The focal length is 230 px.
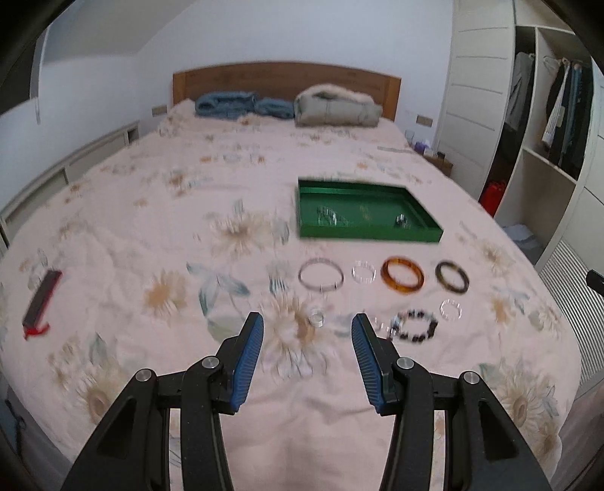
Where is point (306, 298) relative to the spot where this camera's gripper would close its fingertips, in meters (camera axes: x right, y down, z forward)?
(-0.001, 0.022, 0.188)

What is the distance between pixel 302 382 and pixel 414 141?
2012 mm

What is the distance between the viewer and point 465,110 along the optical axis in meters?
1.237

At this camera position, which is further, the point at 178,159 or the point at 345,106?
the point at 345,106

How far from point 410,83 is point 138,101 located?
95.18 inches

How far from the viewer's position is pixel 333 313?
302mm

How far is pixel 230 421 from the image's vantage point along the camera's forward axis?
0.183 metres

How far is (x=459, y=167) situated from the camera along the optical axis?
1.468 m

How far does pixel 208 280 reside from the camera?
31.8 centimetres

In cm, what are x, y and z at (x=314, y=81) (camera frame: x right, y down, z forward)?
(5.3, -133.4, 140.5)

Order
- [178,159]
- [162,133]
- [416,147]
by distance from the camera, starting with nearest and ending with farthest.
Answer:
[178,159] < [162,133] < [416,147]

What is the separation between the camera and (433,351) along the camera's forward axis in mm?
261

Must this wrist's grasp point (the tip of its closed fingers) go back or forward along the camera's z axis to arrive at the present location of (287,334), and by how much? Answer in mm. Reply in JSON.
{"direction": "forward", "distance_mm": 139}

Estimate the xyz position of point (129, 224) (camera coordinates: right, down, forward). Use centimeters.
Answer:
(-40.2, -7.3, 40.9)

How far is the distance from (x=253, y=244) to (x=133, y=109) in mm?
2219

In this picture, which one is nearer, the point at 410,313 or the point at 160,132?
the point at 410,313

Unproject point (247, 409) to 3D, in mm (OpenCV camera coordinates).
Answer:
(-62, 157, 196)

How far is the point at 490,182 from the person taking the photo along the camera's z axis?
123.4cm

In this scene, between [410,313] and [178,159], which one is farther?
[178,159]

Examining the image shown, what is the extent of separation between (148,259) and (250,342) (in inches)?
13.86

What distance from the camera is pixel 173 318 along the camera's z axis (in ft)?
0.858

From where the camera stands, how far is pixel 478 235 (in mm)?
489

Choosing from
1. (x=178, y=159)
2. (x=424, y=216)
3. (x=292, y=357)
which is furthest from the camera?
(x=178, y=159)

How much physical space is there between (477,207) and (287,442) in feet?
2.821

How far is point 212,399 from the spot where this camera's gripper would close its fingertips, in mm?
77

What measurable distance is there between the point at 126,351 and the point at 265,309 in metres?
0.200

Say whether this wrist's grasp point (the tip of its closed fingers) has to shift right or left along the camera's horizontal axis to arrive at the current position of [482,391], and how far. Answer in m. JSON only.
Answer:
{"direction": "right", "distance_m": 0.064}
